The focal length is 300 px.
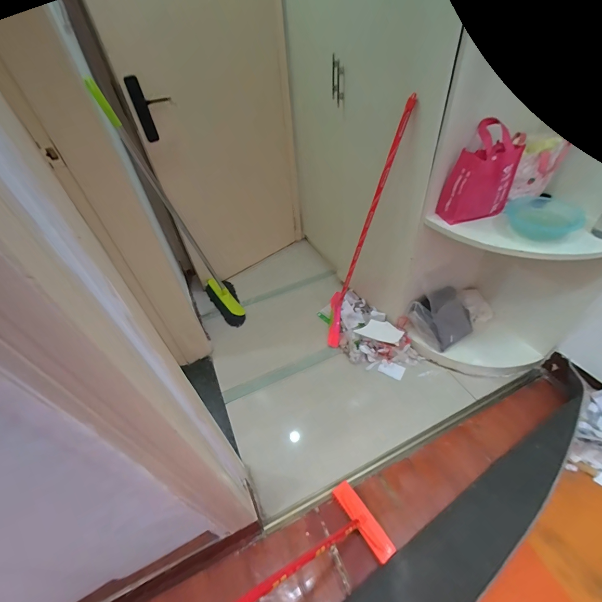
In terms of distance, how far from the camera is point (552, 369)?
1.378 meters

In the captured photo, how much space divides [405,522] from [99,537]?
37.25 inches

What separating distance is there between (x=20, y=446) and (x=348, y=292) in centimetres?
154.0

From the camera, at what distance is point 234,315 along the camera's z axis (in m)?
1.795

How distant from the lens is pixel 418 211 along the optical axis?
110.1 centimetres

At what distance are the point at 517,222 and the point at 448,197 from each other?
249 millimetres

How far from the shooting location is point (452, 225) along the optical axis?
1061 mm

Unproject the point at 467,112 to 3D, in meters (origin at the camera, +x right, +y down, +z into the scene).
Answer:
(0.496, -0.561, 0.893)

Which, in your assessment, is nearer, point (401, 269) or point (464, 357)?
point (401, 269)

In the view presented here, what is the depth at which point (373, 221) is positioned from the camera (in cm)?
121.3

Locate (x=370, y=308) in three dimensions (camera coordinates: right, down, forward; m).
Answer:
(0.384, 0.039, 1.660)

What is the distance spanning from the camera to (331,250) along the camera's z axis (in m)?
2.322

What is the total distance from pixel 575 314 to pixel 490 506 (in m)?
0.821

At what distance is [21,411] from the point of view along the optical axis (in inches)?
12.61

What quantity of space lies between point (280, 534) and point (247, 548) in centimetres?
11.7

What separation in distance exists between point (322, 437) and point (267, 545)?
0.419 metres

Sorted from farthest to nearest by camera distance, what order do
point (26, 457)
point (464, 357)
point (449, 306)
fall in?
point (464, 357)
point (449, 306)
point (26, 457)

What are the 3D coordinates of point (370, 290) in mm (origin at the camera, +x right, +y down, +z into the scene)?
(356, -52, 1539)

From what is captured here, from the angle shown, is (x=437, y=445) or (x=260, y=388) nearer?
(x=437, y=445)

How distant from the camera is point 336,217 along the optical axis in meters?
2.123

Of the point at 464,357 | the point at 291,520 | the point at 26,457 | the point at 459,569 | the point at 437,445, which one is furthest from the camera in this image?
the point at 464,357

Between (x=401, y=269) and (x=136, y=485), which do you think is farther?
(x=401, y=269)

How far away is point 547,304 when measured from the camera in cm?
128.4
